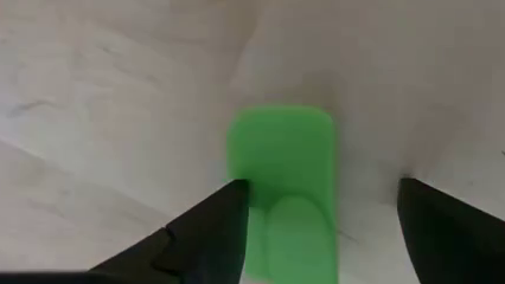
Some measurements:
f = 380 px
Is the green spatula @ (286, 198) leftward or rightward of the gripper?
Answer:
left
